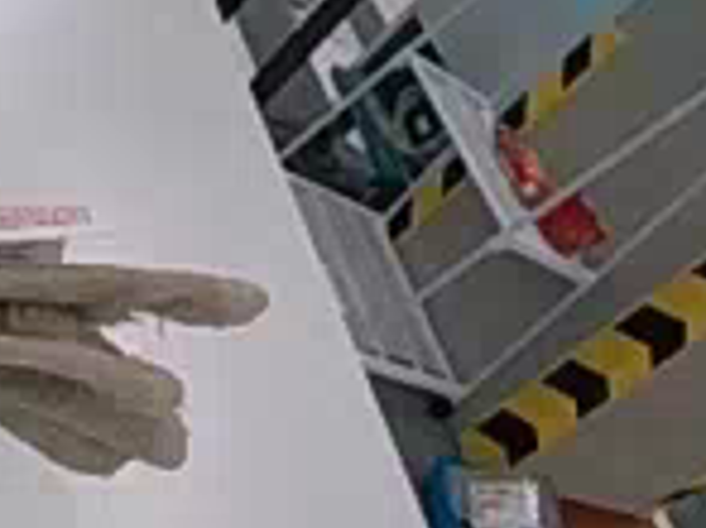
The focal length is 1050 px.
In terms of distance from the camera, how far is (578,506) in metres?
2.651

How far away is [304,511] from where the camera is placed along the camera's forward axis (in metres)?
0.377

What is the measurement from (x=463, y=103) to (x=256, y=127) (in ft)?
5.725

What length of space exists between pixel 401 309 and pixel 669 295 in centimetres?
58.3

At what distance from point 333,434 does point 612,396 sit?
1.833 metres

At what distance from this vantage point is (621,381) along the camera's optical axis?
7.060 ft

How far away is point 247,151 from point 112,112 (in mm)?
91

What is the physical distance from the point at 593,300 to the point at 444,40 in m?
0.860

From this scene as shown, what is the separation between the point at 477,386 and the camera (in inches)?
91.04

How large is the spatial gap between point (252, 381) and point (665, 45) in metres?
2.052

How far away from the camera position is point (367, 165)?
2.764 metres

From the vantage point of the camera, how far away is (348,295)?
2.227 meters

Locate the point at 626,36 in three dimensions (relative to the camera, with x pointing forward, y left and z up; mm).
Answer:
(2346, -590, 496)

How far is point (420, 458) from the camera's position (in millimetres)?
2182

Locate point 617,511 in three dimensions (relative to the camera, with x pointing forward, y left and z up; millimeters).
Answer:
(2724, -672, -638)

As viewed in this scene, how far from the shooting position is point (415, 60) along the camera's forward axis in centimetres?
223.3

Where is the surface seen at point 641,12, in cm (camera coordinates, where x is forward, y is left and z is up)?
(234.1, -61.9, 54.6)

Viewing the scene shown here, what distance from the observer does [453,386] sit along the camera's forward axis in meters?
2.304
